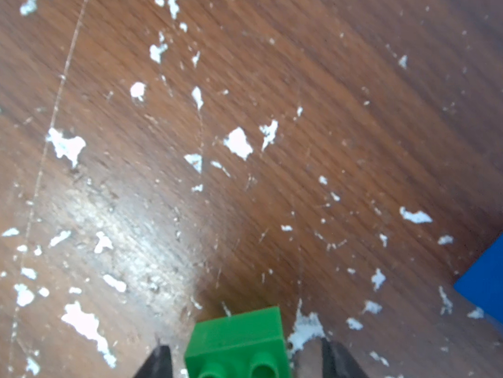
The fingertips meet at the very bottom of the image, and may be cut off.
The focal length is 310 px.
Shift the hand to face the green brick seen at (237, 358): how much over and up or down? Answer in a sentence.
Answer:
The move is 0.0 inches to the left and 0.3 inches up.
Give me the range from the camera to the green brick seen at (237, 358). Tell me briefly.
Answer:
That's 3.5 inches.
